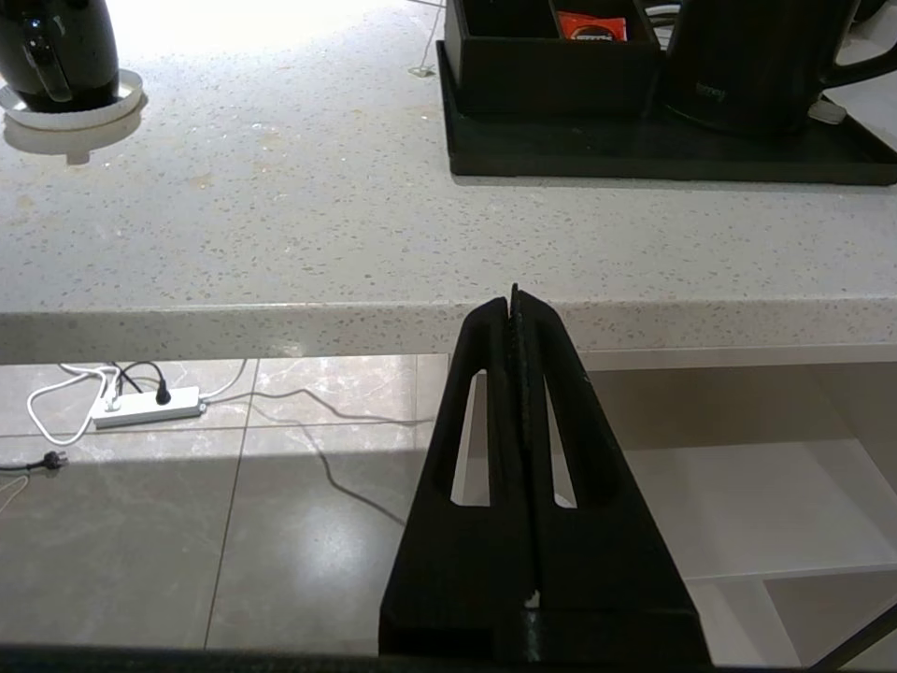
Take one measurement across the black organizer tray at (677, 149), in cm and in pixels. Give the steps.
Real span ≈ 34.0 cm
Opposite edges: (444, 107), (865, 184)
Span in the image = √((865 - 444)² + (184 - 107)²) = 428 px
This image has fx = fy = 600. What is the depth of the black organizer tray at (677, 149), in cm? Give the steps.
Depth = focal length · real span / span in the image = 600 · 34.0 / 428 = 47.7 cm
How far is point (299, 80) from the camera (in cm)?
53.3
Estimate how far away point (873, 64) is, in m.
0.468
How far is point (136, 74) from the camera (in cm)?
50.1
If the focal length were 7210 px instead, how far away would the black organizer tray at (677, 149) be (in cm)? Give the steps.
Depth = focal length · real span / span in the image = 7210 · 34.0 / 428 = 572.8 cm
